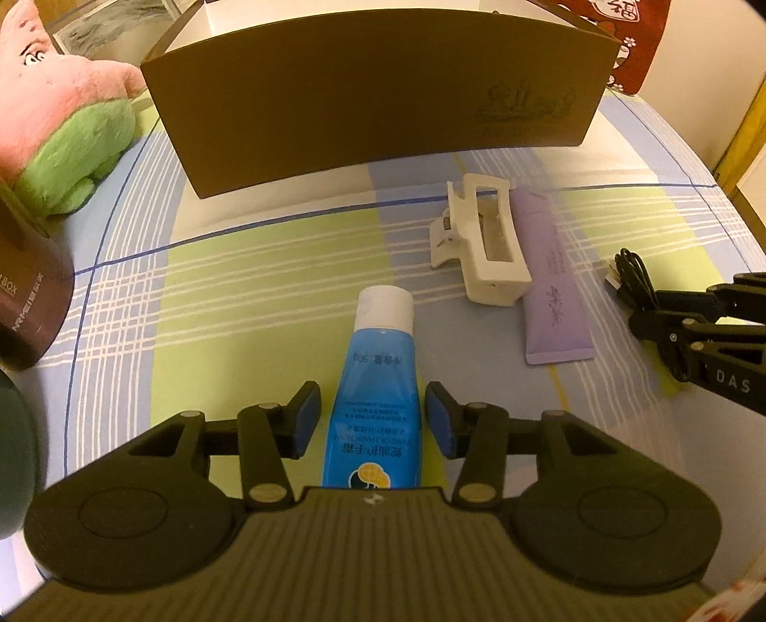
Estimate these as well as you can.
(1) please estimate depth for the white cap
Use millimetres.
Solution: 158
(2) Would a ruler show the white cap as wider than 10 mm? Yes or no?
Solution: yes
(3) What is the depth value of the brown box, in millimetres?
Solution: 184
